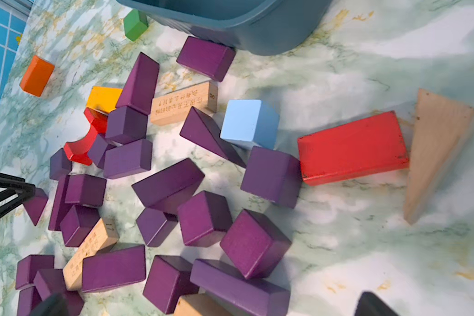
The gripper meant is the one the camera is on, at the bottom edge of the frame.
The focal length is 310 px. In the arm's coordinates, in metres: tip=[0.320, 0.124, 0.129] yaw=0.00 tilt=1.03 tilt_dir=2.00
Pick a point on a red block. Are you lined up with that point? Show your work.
Red block: at (361, 147)
Spot straight below the gripper: (320, 298)
Error right in the image ~ 0.040 m
Error up in the image ~ 0.078 m
Image right, in the arm's axes = (cos(yaw), sin(yaw)) = (cos(0.00), sin(0.00)) = (1.000, 0.000)
Image up, in the arm's axes = (-sin(yaw), cos(yaw)) = (0.000, 1.000)
Move = error right * image right + error up * image up = 0.040 * (1.000, 0.000) + 0.078 * (0.000, 1.000) = (0.040, 0.078) m
Goal = tip + move = (0.320, 0.124) + (0.040, 0.078) = (0.360, 0.202) m
Length of the move = sqrt(0.040**2 + 0.078**2) = 0.088 m
Lined up (within 0.02 m)? 0.088 >= 0.02, so no
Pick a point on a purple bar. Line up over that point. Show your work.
Purple bar: at (257, 296)
Spot straight below the gripper: (320, 298)
Error right in the image ~ -0.028 m
Error up in the image ~ 0.001 m
Image right, in the arm's axes = (cos(yaw), sin(yaw)) = (cos(0.00), sin(0.00)) = (1.000, 0.000)
Image up, in the arm's axes = (-sin(yaw), cos(yaw)) = (0.000, 1.000)
Move = error right * image right + error up * image up = -0.028 * (1.000, 0.000) + 0.001 * (0.000, 1.000) = (-0.028, 0.001) m
Goal = tip + move = (0.320, 0.124) + (-0.028, 0.001) = (0.292, 0.125) m
Length of the move = sqrt((-0.028)**2 + 0.001**2) = 0.028 m
Lined up to begin with (within 0.02 m)? 0.028 >= 0.02, so no
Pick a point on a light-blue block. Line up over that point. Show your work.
Light-blue block: at (251, 119)
Spot straight below the gripper: (320, 298)
Error right in the image ~ -0.024 m
Error up in the image ~ 0.108 m
Image right, in the arm's axes = (cos(yaw), sin(yaw)) = (cos(0.00), sin(0.00)) = (1.000, 0.000)
Image up, in the arm's axes = (-sin(yaw), cos(yaw)) = (0.000, 1.000)
Move = error right * image right + error up * image up = -0.024 * (1.000, 0.000) + 0.108 * (0.000, 1.000) = (-0.024, 0.108) m
Goal = tip + move = (0.320, 0.124) + (-0.024, 0.108) = (0.296, 0.232) m
Length of the move = sqrt((-0.024)**2 + 0.108**2) = 0.111 m
Lined up to begin with (within 0.02 m)? 0.111 >= 0.02, so no
